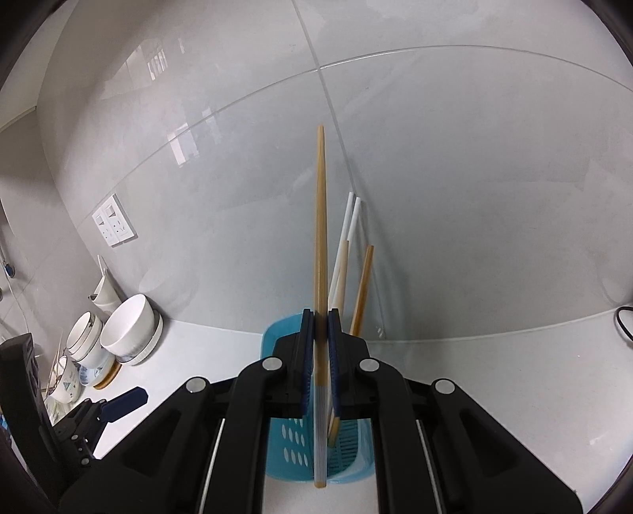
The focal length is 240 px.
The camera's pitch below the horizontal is 34°.
